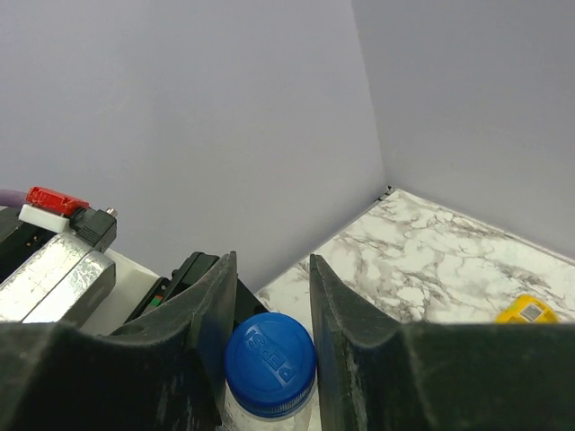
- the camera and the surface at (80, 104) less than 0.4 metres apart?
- No
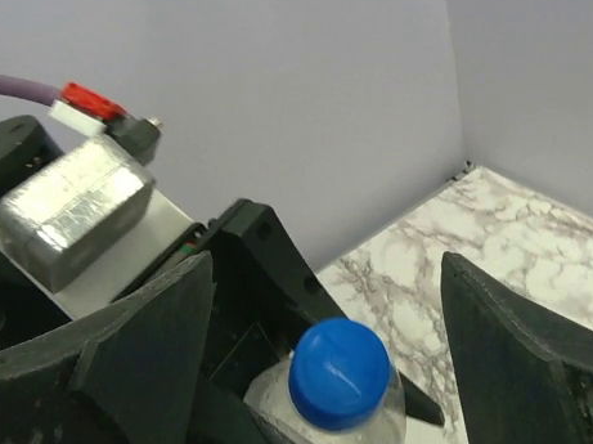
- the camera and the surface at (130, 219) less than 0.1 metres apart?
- No
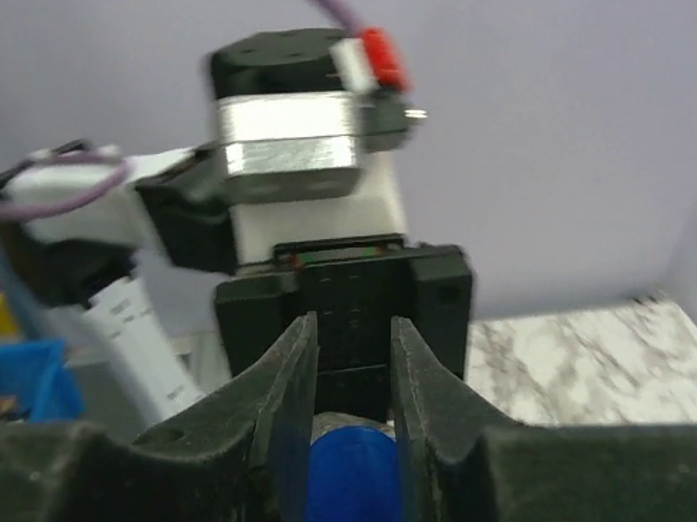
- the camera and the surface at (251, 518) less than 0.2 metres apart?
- Yes
